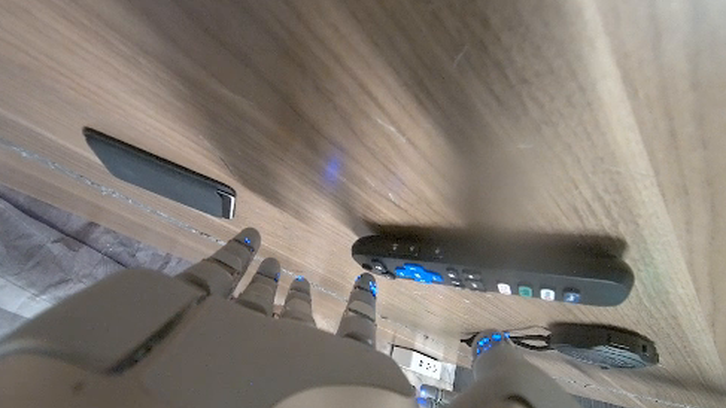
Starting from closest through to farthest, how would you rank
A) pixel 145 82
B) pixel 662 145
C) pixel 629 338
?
pixel 662 145, pixel 145 82, pixel 629 338

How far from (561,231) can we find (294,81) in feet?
0.42

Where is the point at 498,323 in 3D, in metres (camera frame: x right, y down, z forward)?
(0.136, 0.114, 0.346)

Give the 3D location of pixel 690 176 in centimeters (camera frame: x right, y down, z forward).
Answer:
(9.8, -0.7, 11.3)

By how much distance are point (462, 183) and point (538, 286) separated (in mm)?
68

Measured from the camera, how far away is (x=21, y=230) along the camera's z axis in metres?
0.42

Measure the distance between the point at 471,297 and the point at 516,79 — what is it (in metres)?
0.23

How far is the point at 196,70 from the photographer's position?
0.404ft

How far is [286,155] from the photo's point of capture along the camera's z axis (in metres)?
0.16

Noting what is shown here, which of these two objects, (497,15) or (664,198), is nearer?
(497,15)

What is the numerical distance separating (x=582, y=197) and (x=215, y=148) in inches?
6.51

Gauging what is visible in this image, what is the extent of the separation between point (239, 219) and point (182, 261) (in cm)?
38.0

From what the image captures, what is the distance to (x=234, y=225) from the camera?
28.8 cm

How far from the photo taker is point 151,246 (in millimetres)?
534

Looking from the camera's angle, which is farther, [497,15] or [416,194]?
[416,194]

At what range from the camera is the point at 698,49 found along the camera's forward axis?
3.22 inches

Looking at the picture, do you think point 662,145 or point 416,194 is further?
point 416,194

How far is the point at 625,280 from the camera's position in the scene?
0.15 metres

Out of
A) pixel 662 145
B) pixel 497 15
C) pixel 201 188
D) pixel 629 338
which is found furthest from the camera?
pixel 629 338

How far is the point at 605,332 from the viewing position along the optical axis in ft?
0.84

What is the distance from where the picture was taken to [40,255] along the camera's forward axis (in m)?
0.43

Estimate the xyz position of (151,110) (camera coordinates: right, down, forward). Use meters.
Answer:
(-0.102, -0.041, 0.156)

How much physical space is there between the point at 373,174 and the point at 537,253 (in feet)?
0.30
